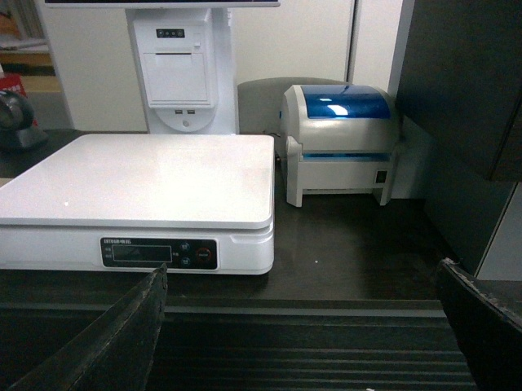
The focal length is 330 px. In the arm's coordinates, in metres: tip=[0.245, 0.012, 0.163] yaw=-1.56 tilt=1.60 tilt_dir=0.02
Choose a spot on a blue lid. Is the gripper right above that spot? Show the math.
Blue lid: at (342, 142)
Spot straight below the gripper: below the image
Error right in the image ≈ 0.097 m
Error up in the image ≈ 0.396 m
Image right, in the arm's axes = (cos(yaw), sin(yaw)) = (cos(-1.56), sin(-1.56)) = (0.011, -1.000)
Image up, in the arm's axes = (-sin(yaw), cos(yaw)) = (1.000, 0.011)
Move = error right × image right + error up × image up = 0.097 × (0.011, -1.000) + 0.396 × (1.000, 0.011) = (0.397, -0.093) m
Target = tip + move = (0.245, 0.012) + (0.397, -0.093) = (0.642, -0.081) m
Length of the move = √(0.397² + (-0.093)²) = 0.408 m
Lined up (within 0.02 m)? 0.408 ≥ 0.02, so no
